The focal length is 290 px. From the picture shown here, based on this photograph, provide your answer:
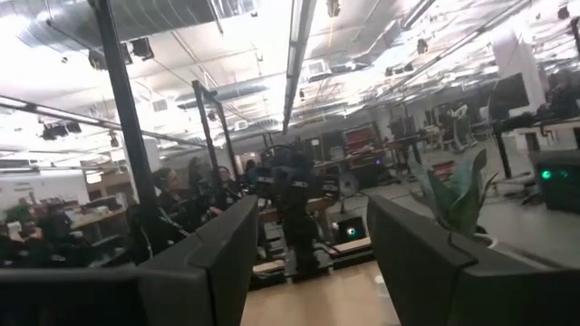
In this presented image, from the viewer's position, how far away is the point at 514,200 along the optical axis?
3.46 metres

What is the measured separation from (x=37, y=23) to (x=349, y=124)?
4173 millimetres

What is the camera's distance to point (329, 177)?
2.140ft

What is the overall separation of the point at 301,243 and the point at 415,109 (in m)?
4.83

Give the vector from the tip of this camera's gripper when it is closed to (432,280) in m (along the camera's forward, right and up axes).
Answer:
(-0.039, 0.024, -0.010)

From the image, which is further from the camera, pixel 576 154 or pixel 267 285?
pixel 576 154

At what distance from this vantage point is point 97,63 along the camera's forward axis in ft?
10.90

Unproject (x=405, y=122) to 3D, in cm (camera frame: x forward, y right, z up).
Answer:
(506.6, 202.0, 68.2)

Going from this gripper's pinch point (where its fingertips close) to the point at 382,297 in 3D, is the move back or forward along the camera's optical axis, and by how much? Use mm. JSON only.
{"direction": "forward", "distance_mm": 440}

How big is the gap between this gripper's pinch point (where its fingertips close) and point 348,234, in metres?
2.79

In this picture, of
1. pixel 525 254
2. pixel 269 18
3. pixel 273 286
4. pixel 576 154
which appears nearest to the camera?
pixel 273 286

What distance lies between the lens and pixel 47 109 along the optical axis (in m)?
4.05

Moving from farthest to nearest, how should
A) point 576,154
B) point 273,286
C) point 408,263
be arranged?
point 576,154
point 273,286
point 408,263

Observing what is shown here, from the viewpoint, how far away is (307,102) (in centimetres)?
505.2

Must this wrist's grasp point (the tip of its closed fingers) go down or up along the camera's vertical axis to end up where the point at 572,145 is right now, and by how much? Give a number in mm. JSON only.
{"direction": "up", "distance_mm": 181}

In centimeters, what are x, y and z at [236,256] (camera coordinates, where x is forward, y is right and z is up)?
(7.5, -1.4, -2.4)

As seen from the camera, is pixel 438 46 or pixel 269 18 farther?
pixel 438 46

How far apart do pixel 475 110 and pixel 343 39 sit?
2244 mm

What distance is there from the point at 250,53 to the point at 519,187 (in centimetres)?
393.7

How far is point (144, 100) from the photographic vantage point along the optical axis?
15.173ft

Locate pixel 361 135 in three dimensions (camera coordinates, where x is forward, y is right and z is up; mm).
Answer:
(5125, 1262, 466)

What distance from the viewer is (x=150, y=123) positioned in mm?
4605

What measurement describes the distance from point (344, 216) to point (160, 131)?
10.751 feet

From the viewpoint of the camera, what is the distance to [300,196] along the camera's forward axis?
0.61 meters

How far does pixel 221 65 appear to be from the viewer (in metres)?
4.34

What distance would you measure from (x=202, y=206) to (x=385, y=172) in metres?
3.72
